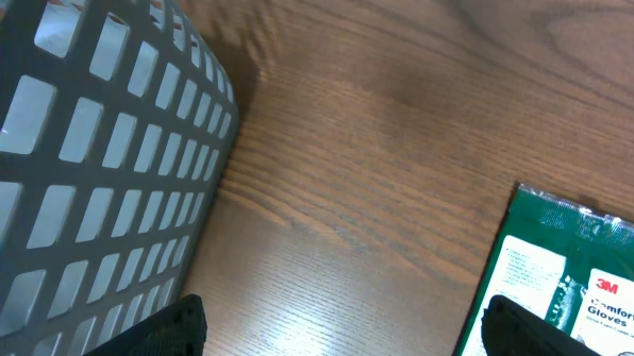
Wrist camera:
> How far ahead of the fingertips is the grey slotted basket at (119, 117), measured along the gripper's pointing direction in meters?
0.084 metres
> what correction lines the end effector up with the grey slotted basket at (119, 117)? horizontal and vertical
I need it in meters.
left: 0.101 metres; up: 0.034 metres
